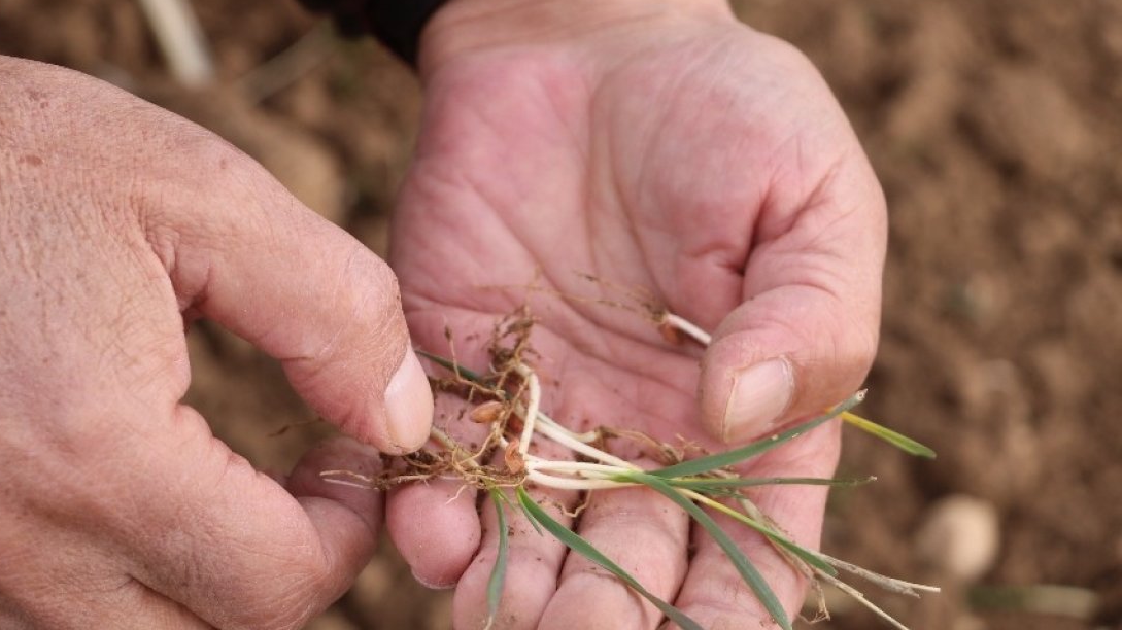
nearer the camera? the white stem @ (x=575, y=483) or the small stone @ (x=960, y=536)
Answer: It's the white stem.
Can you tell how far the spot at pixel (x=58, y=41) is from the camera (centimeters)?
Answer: Depth: 53.6 centimeters.
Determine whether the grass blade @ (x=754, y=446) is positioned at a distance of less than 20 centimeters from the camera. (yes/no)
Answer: No
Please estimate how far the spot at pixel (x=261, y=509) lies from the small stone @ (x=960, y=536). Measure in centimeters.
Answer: Roughly 22.7 centimeters in a straight line.
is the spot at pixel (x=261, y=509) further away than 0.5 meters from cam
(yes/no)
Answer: No
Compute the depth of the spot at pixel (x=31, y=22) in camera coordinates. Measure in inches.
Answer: The depth is 21.2 inches.
